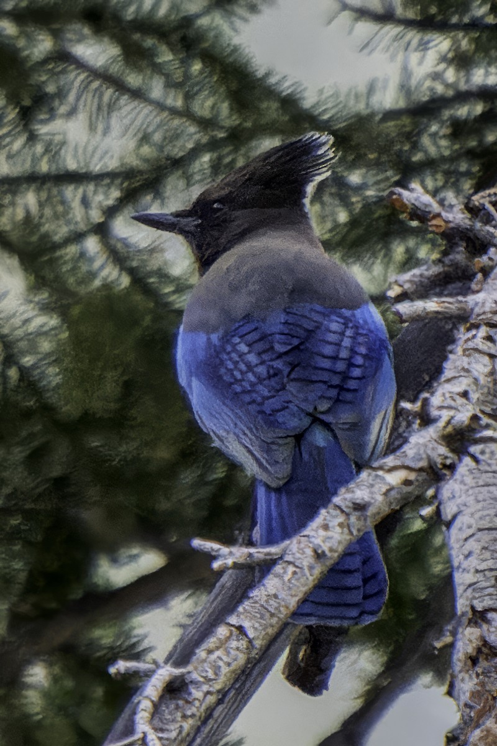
Which one is closer to the lens, pixel (376,101) or the bird, in this image? Answer in a sentence.
Answer: The nearer one is the bird.
How far away from the viewer does pixel (137,329) sit? No need to be exact. Answer in a sentence.
Answer: I'd say 33 inches.
depth from camera for pixel (351,344)
No need to be exact. Tell me briefly.
Answer: Maybe 29 inches.
Give me the depth of pixel (417,359). No need to be exact. Tell me briefly.
Answer: 31 inches from the camera.
